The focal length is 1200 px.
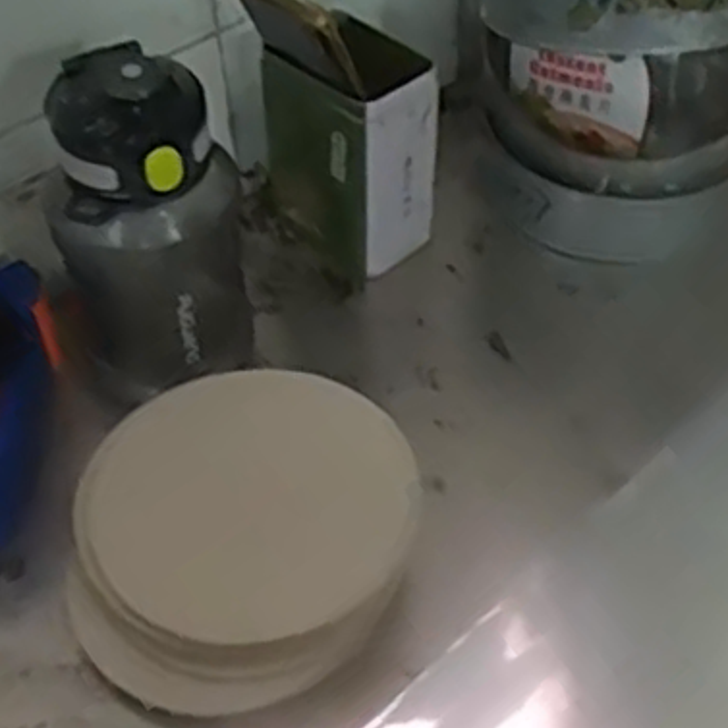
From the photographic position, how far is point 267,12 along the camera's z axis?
0.655 m

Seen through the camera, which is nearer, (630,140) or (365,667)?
(365,667)

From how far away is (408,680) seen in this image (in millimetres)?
537

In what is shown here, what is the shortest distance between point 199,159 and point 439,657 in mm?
252

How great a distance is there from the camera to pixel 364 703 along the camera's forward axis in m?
0.530

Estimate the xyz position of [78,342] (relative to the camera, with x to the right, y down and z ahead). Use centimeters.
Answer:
(-15.9, -1.3, 67.9)

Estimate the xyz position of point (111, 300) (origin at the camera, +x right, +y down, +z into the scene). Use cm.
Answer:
(-12.7, -3.2, 60.9)

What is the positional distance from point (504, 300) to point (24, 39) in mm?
306

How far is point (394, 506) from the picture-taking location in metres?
0.533

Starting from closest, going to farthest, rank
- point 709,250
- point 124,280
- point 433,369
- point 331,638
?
point 331,638 < point 124,280 < point 433,369 < point 709,250

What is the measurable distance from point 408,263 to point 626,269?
0.141 metres

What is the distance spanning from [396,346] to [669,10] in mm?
236

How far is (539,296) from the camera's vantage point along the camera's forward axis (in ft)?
2.348

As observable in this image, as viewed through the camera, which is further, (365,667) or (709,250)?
(709,250)

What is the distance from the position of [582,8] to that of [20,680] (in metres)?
0.431

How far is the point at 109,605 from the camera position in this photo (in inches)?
20.99

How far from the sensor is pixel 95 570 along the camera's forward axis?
0.541m

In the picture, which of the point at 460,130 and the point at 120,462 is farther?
the point at 460,130

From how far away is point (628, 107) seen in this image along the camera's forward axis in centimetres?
67.7

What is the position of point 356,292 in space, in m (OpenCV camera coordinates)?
(-0.004, -0.043, 0.715)

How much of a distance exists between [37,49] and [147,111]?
116mm

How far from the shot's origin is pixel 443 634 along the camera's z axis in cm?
55.6

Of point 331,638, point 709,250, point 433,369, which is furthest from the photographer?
point 709,250
